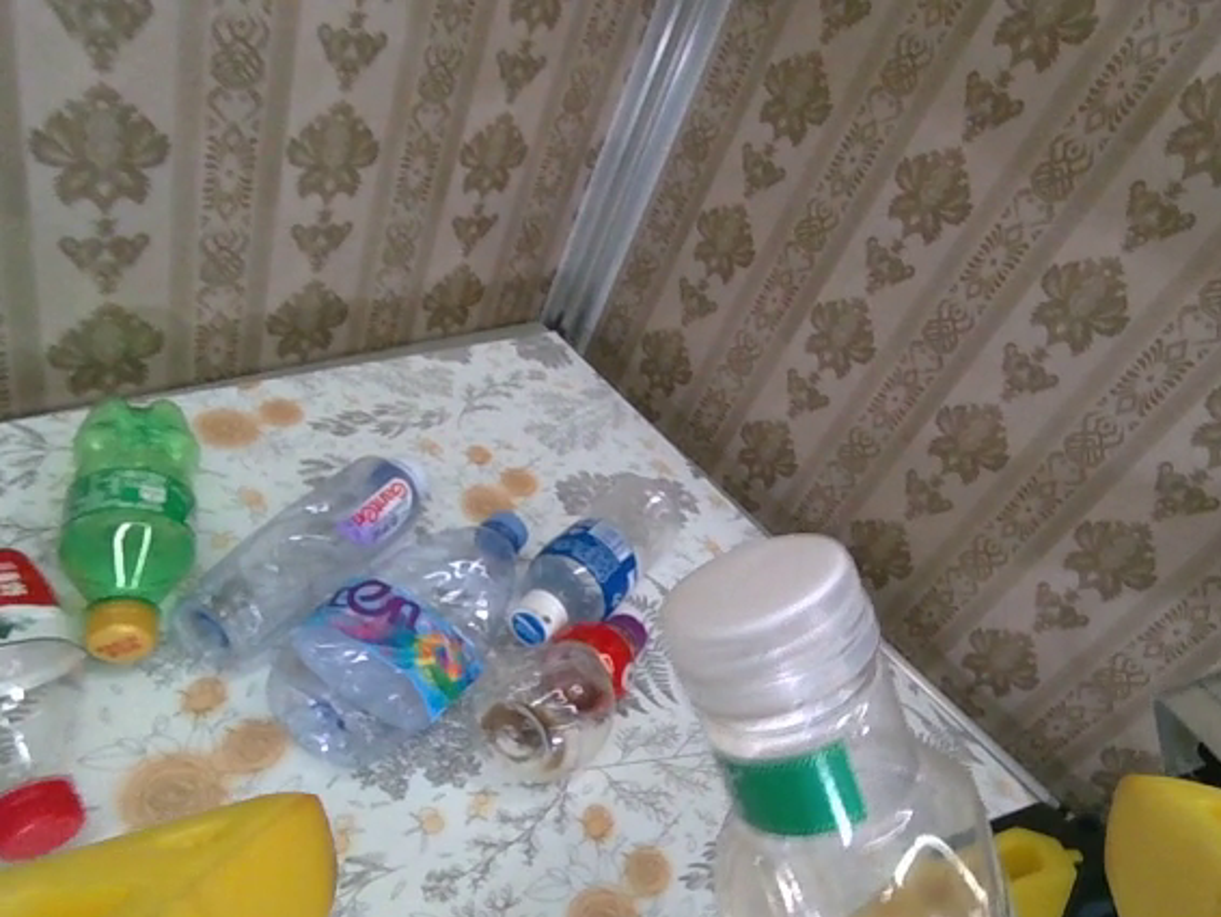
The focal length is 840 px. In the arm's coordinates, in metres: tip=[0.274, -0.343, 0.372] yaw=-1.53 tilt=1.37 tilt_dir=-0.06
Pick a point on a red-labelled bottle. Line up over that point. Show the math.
Red-labelled bottle: at (549, 700)
Spot straight below the gripper: below the image
Offset right in the image ≈ 0.036 m
Offset up in the image ≈ 0.240 m
Image right, in the arm's axes = (cos(yaw), sin(yaw)) = (cos(-1.53), sin(-1.53)) = (0.041, -0.999)
Image up, in the arm's axes = (-sin(yaw), cos(yaw)) = (0.999, 0.041)
Move = offset right · image right + offset up · image up = 0.036 · (0.041, -0.999) + 0.240 · (0.999, 0.041) = (0.241, -0.026) m
New position = tip + move = (0.274, -0.343) + (0.241, -0.026) = (0.515, -0.369) m
Length of the move = √(0.241² + (-0.026)²) = 0.242 m
Already lined up (within 0.02 m)? 0.242 ≥ 0.02, so no
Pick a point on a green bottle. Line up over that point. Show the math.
Green bottle: at (126, 549)
Spot straight below the gripper: below the image
Offset right in the image ≈ -0.189 m
Offset up in the image ≈ 0.269 m
Image right, in the arm's axes = (cos(yaw), sin(yaw)) = (cos(-1.53), sin(-1.53)) = (0.041, -0.999)
Image up, in the arm's axes = (-sin(yaw), cos(yaw)) = (0.999, 0.041)
Move = offset right · image right + offset up · image up = -0.189 · (0.041, -0.999) + 0.269 · (0.999, 0.041) = (0.261, 0.200) m
New position = tip + move = (0.274, -0.343) + (0.261, 0.200) = (0.535, -0.143) m
Length of the move = √(0.261² + 0.200²) = 0.329 m
Already lined up (within 0.02 m)? 0.329 ≥ 0.02, so no
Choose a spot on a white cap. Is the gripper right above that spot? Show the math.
White cap: at (769, 626)
Spot straight below the gripper: below the image
Offset right in the image ≈ 0.018 m
Offset up in the image ≈ 0.050 m
Image right, in the arm's axes = (cos(yaw), sin(yaw)) = (cos(-1.53), sin(-1.53)) = (0.041, -0.999)
Image up, in the arm's axes = (-sin(yaw), cos(yaw)) = (0.999, 0.041)
Move = offset right · image right + offset up · image up = 0.018 · (0.041, -0.999) + 0.050 · (0.999, 0.041) = (0.051, -0.016) m
New position = tip + move = (0.274, -0.343) + (0.051, -0.016) = (0.325, -0.359) m
Length of the move = √(0.051² + (-0.016)²) = 0.053 m
Lined up (within 0.02 m)? 0.053 ≥ 0.02, so no
